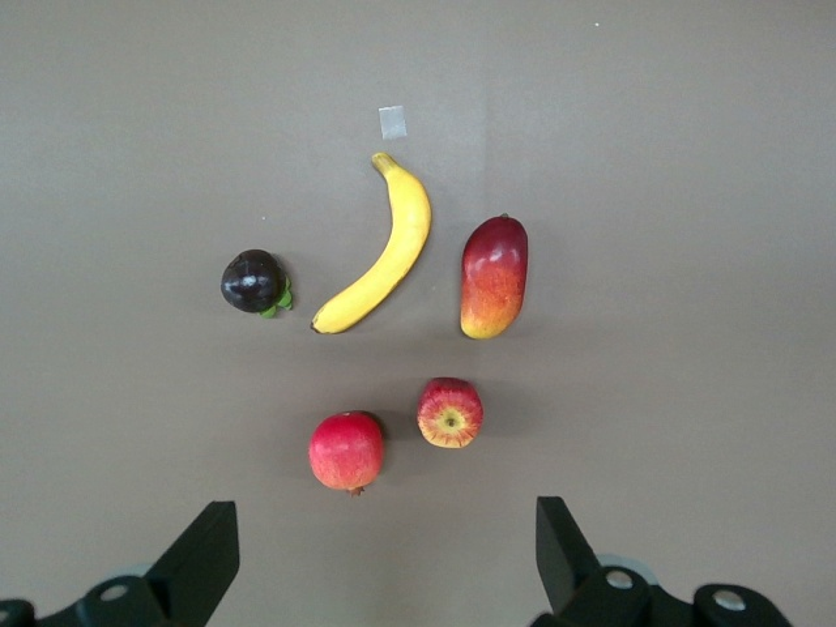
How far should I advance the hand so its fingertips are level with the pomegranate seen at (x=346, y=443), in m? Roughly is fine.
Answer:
Estimated 0.33 m.
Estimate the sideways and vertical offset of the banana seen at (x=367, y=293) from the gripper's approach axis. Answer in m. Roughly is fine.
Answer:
It's 0.04 m left and 0.06 m up in the gripper's frame.
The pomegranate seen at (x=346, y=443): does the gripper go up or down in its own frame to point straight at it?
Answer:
The gripper should go down.
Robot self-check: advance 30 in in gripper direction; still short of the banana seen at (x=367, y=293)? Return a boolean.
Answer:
False
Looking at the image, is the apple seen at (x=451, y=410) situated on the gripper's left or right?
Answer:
Right, I think.
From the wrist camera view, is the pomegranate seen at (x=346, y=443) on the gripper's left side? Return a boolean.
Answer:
True
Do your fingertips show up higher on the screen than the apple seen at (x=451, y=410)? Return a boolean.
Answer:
False.
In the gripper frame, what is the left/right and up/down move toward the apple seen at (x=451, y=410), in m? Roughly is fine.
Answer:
The sideways and vertical offset from the gripper's axis to the apple seen at (x=451, y=410) is 0.04 m right and 0.06 m down.
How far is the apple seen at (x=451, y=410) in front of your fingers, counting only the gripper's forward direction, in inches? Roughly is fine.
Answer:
13 in.
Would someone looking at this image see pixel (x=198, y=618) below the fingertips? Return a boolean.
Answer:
True.
